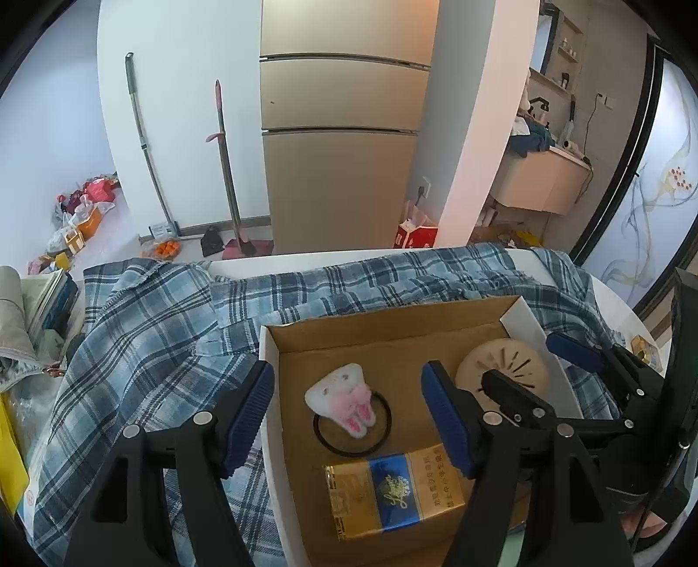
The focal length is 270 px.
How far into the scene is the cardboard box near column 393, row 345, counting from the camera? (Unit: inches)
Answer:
8.9 inches from the camera.
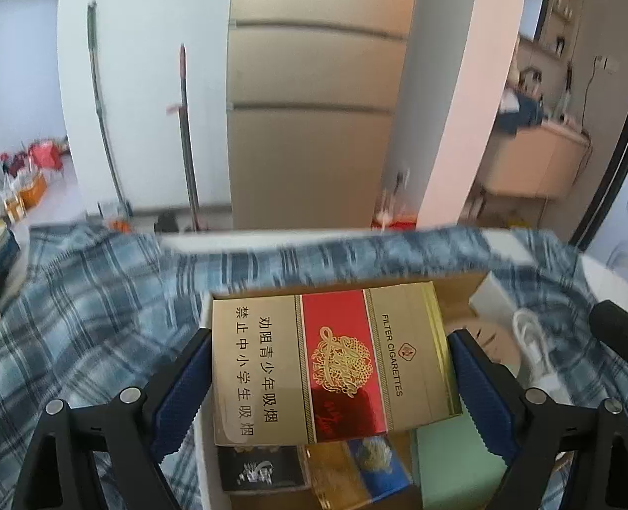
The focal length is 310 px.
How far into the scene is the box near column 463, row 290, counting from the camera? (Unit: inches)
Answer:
10.0 inches from the camera.
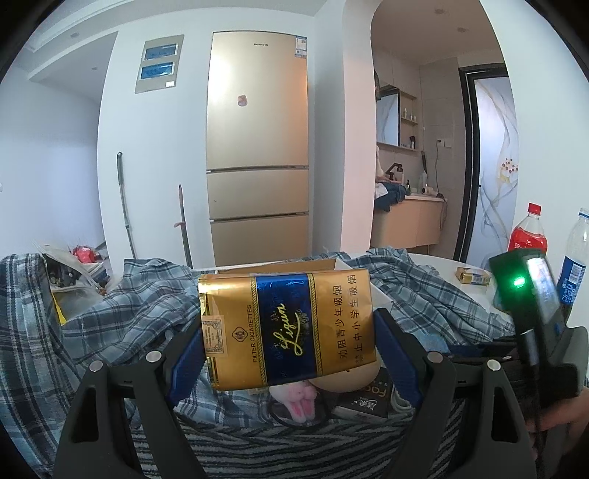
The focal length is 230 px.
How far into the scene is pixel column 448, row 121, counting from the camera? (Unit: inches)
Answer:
60.0 inches from the camera.
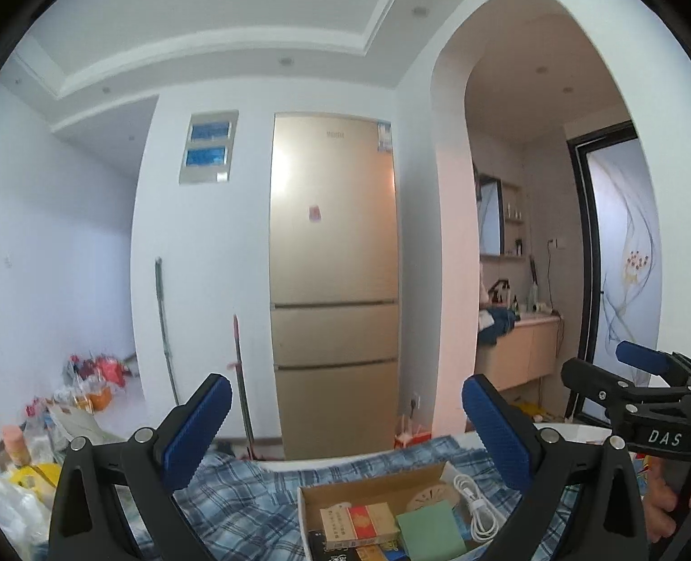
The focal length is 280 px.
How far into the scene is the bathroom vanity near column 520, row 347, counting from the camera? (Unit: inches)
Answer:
54.2 inches from the camera.
